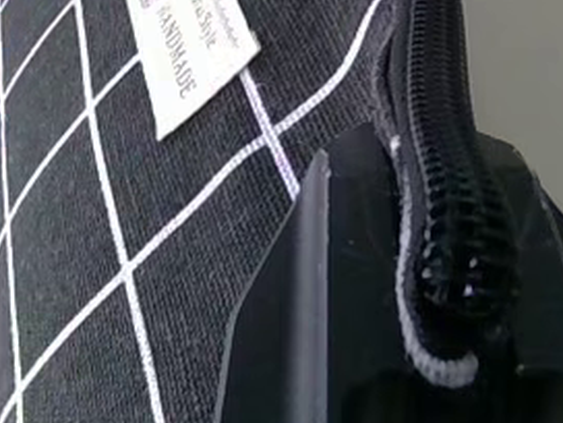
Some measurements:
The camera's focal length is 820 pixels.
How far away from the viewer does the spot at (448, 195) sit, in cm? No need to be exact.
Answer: approximately 7 cm
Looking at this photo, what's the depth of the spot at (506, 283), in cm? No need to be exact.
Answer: approximately 6 cm
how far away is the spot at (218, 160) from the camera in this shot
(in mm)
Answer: approximately 129 mm
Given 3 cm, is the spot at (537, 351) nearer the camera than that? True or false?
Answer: false
